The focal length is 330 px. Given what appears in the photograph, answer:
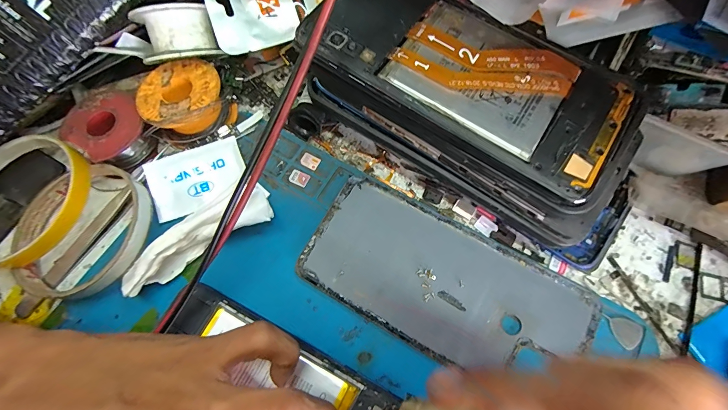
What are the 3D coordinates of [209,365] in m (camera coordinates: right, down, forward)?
(-0.064, 0.066, 0.138)

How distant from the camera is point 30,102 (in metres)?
0.20

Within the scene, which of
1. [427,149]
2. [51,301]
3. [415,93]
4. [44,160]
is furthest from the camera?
[44,160]

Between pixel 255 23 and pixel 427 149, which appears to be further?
pixel 255 23

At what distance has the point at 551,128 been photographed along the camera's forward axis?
0.15 metres

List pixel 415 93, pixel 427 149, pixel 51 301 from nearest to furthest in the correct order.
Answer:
pixel 415 93 → pixel 427 149 → pixel 51 301

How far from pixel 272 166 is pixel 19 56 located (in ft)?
0.50

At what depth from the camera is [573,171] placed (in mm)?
142

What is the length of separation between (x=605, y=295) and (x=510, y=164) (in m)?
0.11

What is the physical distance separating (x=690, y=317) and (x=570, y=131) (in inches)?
5.03

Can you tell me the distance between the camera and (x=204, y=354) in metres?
0.14

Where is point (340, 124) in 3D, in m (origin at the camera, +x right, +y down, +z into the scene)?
(-0.016, -0.056, 0.230)

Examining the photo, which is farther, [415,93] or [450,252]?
[450,252]

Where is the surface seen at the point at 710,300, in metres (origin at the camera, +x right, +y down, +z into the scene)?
(0.190, 0.052, 0.182)

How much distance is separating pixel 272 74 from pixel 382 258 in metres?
0.16

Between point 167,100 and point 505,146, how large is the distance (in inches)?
8.04

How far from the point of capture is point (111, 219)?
0.691 ft

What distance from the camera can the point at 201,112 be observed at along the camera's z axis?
0.683 ft

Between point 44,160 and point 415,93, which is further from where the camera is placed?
point 44,160

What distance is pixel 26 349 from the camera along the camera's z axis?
13.8 cm

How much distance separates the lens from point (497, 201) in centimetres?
16.8

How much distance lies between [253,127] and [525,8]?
17.7 cm

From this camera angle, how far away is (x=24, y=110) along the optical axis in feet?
0.67
